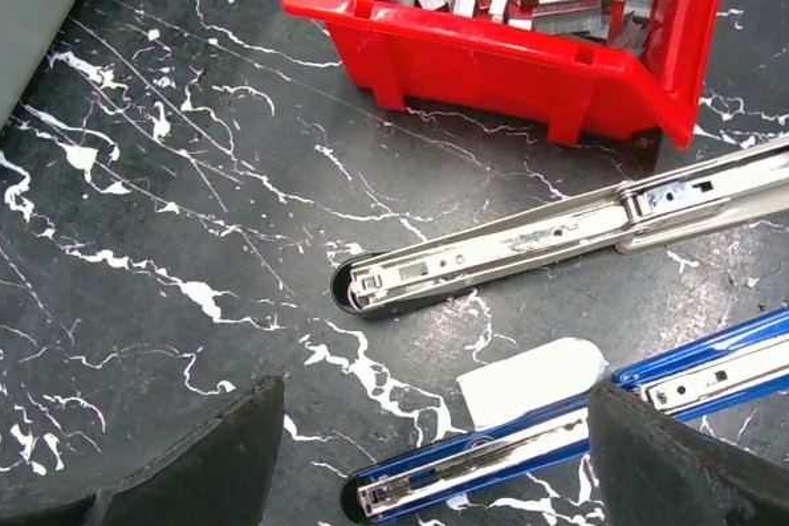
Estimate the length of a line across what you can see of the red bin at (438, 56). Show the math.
True size ≈ 16.6 cm
Edges: (349, 74), (703, 74)
Size in the image = 703 − 349 = 354 px
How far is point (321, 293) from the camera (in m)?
0.295
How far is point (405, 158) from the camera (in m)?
0.299
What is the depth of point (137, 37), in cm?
32.1
